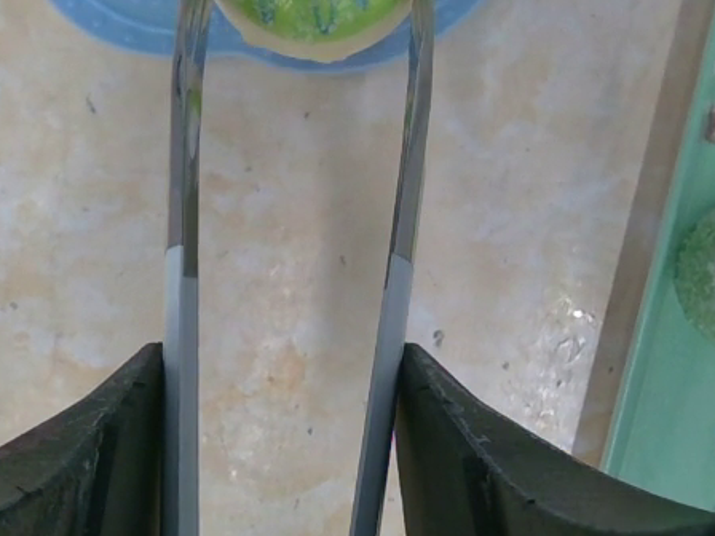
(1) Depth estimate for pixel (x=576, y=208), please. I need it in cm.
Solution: 24.6 cm.
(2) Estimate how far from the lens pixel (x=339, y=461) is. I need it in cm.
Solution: 25.9 cm.
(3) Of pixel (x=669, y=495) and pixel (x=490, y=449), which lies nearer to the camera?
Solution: Pixel (x=490, y=449).
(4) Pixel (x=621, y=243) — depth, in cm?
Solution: 24.6 cm.
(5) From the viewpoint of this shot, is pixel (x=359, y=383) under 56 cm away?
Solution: Yes.
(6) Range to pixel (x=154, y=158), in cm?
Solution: 25.5 cm.
